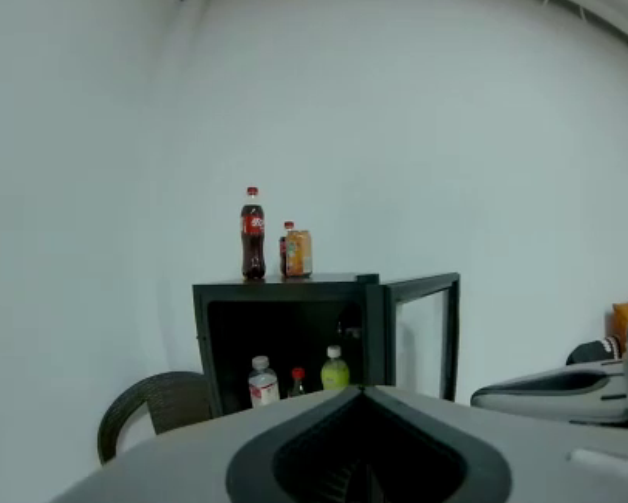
the point at (540, 415) camera depth ... 6.7 cm.
depth of the point at (268, 65) ... 91.0 cm.
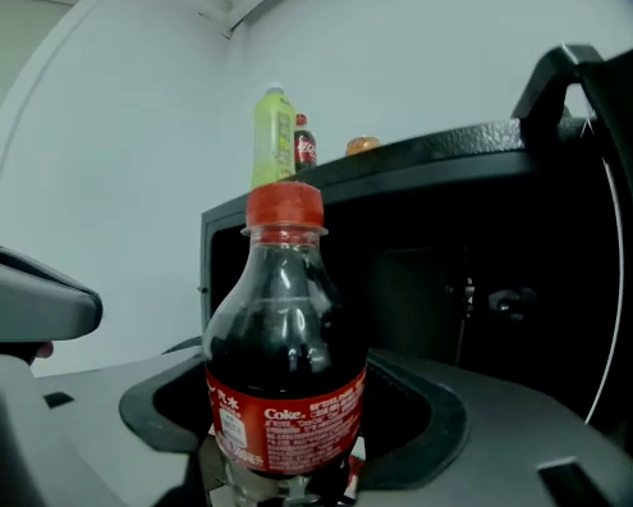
the point at (233, 209) camera depth ... 20.1 cm.
depth of the cola bottle seen at (288, 359) ... 6.0 cm.
